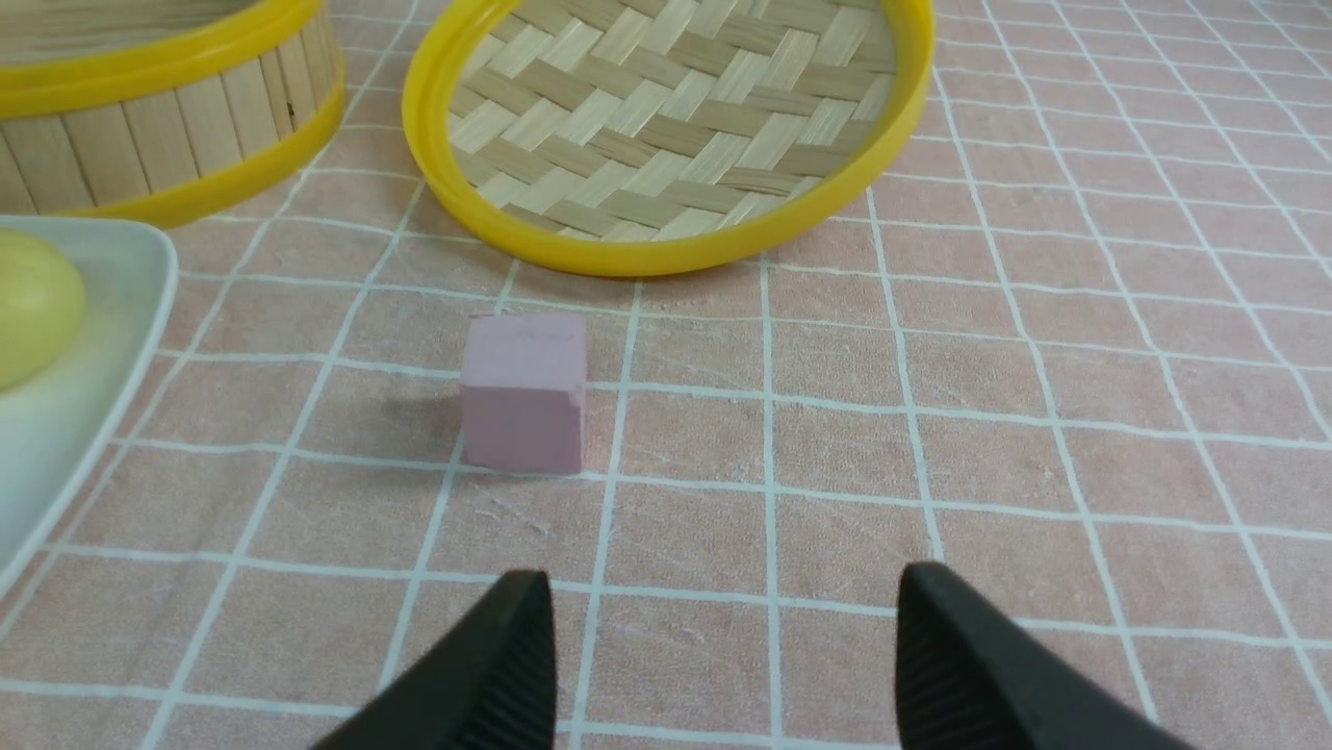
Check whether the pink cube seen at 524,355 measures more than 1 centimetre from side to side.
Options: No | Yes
Yes

